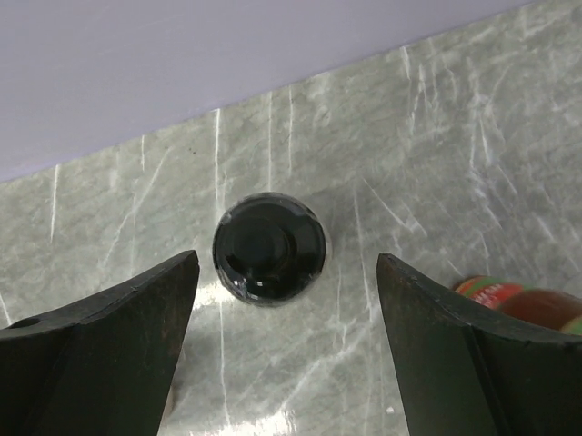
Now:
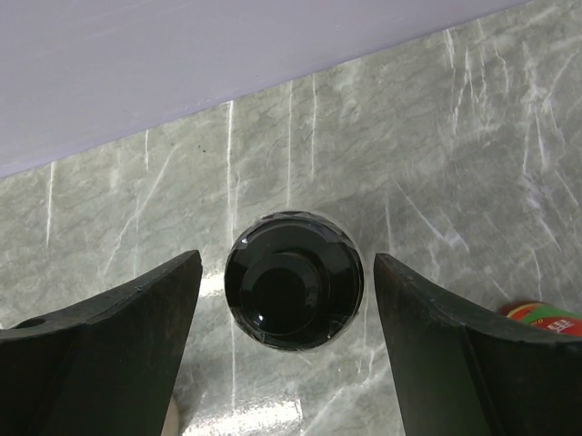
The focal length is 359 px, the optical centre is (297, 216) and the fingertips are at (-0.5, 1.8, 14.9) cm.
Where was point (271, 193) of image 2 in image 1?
[254, 188]
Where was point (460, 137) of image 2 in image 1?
[417, 137]
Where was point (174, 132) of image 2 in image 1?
[167, 136]
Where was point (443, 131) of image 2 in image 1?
[402, 132]
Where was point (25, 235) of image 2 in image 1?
[31, 231]
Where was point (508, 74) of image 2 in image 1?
[456, 84]
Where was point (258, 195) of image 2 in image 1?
[243, 191]
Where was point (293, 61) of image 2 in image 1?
[273, 74]
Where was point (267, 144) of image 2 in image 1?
[250, 146]
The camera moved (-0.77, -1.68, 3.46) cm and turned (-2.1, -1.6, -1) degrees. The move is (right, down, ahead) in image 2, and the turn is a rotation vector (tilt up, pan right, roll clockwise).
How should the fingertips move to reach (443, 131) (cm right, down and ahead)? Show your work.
Same point in image 1: (402, 132)
Lens distortion: small
Corrected for the turn = (402, 132) rotated by (2.1, 1.6, 1) degrees = (416, 119)
Shift in x = 416 - 443 = -27 px
Pixels from centre = 416 - 297 = 119 px
Depth = (focal length * move right - pixels from centre * move ahead) / shift = (359 * (-0.77) - 119 * 3.46) / (-27) = (-276.43 - 411.74) / (-27) = -688.17 / (-27) = 25.5 cm
Right of the camera = (x - centre x) * depth / focal length = (443 - 297) * 25.5 / 359 = 10.4 cm
Down from the camera = (y - centre y) * depth / focal length = (131 - 216) * 25.5 / 359 = -6.0 cm
From the fingertips = (right, down, depth) - fingertips = (10.4, -6.0, 25.5) - (-0.5, 1.8, 14.9) = (10.9, -7.8, 10.6) cm
Between the fingers? no
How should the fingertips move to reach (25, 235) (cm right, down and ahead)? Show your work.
Same point in image 1: (31, 231)
Lens distortion: small
Corrected for the turn = (31, 231) rotated by (2.1, 1.6, 1) degrees = (46, 213)
Shift in y = 213 - 235 = -22 px
Pixels from centre = 213 - 216 = -3 px
Depth = (focal length * move down - pixels from centre * move ahead) / shift = (359 * (-1.68) - (-3) * 3.46) / (-22) = (-603.12 - (-10.38)) / (-22) = -592.74 / (-22) = 26.9 cm
Right of the camera ~ -20.6 cm
Down from the camera ~ 1.5 cm
From the fingertips = (right, down, depth) - fingertips = (-20.6, 1.5, 26.9) - (-0.5, 1.8, 14.9) = (-20.1, -0.3, 12.0) cm
Between the fingers? no
